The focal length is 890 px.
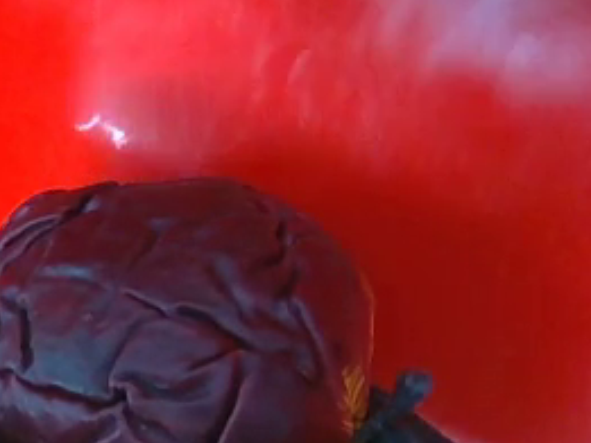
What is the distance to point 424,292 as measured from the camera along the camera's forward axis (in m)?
0.17

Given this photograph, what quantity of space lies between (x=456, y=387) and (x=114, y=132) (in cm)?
8.4

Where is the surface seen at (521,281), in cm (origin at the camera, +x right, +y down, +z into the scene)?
(3.9, 1.1, 16.0)

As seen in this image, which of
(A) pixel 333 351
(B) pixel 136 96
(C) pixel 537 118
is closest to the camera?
(A) pixel 333 351

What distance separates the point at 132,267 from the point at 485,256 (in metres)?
0.07

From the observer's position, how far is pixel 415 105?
0.522 feet

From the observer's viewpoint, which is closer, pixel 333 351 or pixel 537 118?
pixel 333 351

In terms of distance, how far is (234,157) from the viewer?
6.82 inches

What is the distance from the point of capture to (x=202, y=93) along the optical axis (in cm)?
17.2

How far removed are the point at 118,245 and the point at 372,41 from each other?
0.07 m

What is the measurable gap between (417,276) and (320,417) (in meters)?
0.06

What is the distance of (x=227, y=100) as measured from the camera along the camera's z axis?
0.560 feet

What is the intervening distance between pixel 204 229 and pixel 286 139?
52 millimetres

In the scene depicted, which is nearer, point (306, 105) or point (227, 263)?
point (227, 263)

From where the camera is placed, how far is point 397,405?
5.12 inches

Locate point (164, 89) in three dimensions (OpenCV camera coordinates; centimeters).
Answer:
(-2.6, -2.6, 17.5)

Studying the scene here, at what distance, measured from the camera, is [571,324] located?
0.521ft

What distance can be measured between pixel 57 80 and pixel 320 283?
0.09 metres

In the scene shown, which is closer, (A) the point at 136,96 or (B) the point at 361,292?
(B) the point at 361,292

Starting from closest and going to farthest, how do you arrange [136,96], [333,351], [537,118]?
1. [333,351]
2. [537,118]
3. [136,96]

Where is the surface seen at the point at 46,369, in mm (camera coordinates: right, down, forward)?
(-32, 19, 110)

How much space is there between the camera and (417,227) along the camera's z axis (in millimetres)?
164

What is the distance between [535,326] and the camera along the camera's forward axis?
16.1 centimetres
